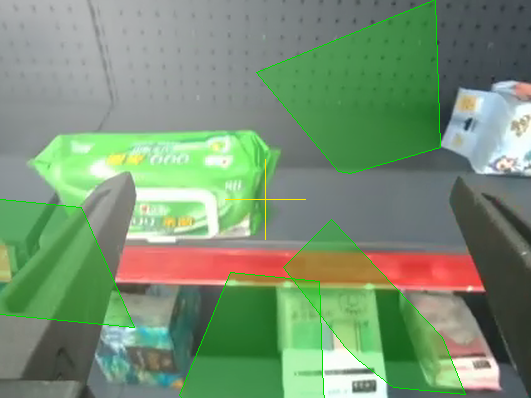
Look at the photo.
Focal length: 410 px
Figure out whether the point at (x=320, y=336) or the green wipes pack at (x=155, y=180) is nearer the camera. The green wipes pack at (x=155, y=180)
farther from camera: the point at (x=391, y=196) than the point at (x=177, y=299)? No
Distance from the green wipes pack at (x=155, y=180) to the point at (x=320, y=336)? 464 mm
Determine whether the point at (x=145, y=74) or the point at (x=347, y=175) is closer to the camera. The point at (x=347, y=175)
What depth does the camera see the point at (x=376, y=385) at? 687 mm
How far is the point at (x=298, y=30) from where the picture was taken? 598 mm
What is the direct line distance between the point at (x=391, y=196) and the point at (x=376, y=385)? 375 mm
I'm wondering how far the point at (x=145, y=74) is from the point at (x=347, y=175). 343 mm
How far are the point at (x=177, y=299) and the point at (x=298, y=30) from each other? 432 mm
